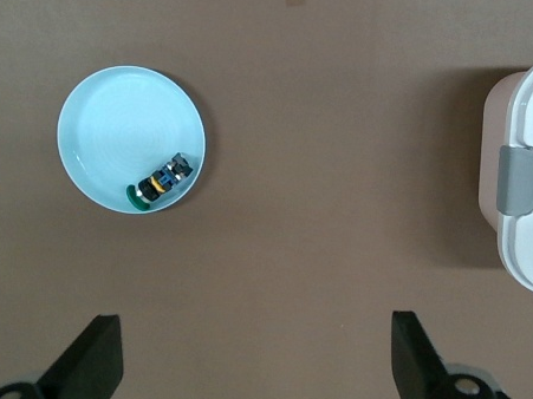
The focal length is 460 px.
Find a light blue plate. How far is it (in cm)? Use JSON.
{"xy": [125, 119], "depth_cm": 57.7}
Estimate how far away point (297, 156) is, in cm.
57.8
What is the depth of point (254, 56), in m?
0.559
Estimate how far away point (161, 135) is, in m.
0.578
